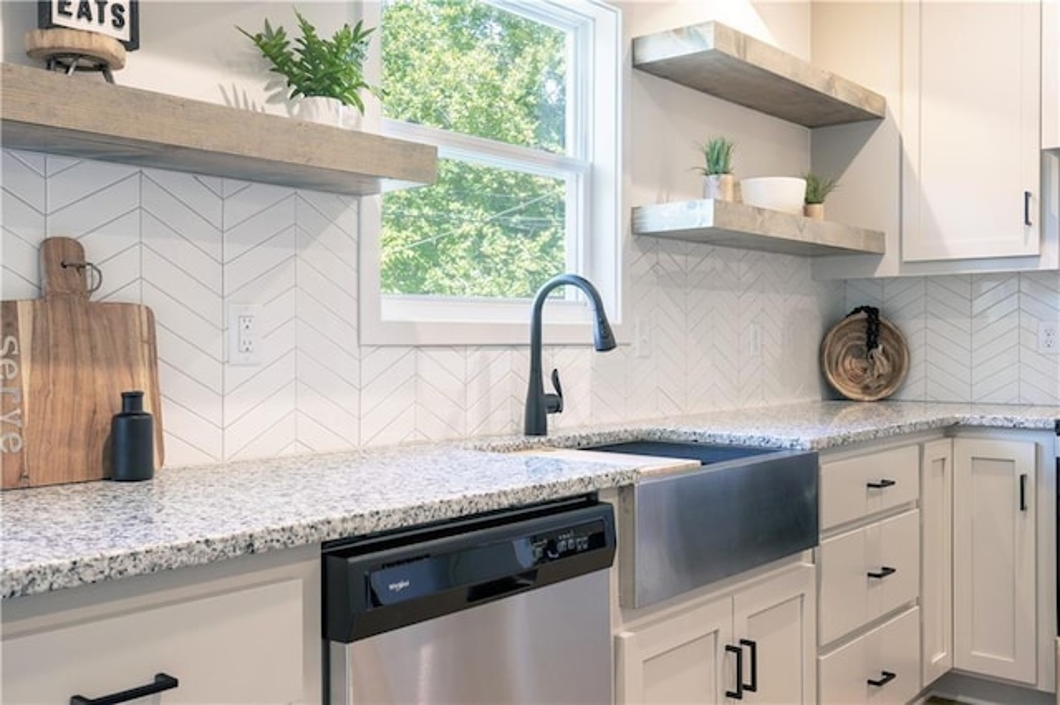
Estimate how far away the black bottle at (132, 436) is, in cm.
162.1
